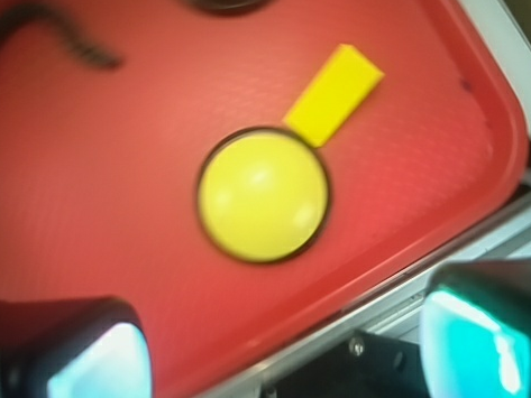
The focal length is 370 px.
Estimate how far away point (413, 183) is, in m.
0.253
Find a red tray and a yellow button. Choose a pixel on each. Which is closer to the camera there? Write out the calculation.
Red tray: pixel (92, 155), depth ≈ 25.1 cm
Yellow button: pixel (265, 183), depth ≈ 22.7 cm
Depths: 22.7 < 25.1
Closer to the camera: yellow button
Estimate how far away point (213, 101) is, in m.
0.253
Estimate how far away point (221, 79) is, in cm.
25.4
